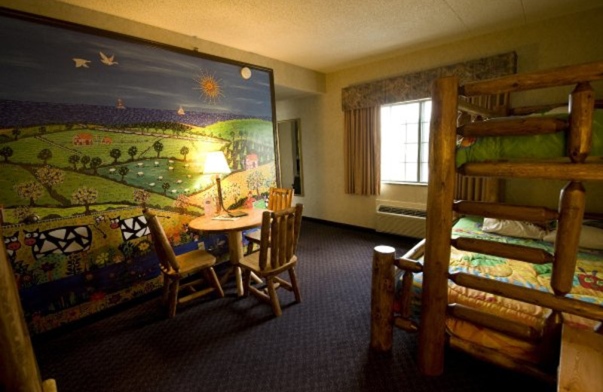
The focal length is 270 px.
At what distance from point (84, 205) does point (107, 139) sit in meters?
0.60

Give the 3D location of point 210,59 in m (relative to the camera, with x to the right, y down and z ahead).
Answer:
(-1.03, -1.54, 3.00)

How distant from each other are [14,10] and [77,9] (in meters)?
0.41

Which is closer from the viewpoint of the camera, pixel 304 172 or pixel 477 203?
pixel 477 203

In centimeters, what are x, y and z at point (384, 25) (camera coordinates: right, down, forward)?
(87, -179, 278)

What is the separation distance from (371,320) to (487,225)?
1.73 m

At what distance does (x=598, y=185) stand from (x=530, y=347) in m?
2.44

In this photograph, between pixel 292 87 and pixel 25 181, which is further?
pixel 292 87

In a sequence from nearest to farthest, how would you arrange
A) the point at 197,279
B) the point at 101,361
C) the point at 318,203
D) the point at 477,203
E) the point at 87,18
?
the point at 477,203
the point at 101,361
the point at 87,18
the point at 197,279
the point at 318,203

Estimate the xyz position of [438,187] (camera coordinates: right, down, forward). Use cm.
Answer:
(70, -4, 137)

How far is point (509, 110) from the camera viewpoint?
2.78 metres

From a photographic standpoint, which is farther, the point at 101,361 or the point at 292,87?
the point at 292,87

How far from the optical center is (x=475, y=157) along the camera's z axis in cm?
134

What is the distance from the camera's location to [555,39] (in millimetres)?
2732

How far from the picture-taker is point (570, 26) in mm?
2654

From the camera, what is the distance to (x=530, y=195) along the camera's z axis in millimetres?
3021

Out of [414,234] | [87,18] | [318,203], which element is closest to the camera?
[87,18]

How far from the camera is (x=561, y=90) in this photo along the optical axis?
2.76 metres

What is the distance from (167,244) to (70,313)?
1.07 metres

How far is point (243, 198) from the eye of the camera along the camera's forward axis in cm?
348

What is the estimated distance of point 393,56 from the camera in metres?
3.72

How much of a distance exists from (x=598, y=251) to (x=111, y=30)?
14.8 ft

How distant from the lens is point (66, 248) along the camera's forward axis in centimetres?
221
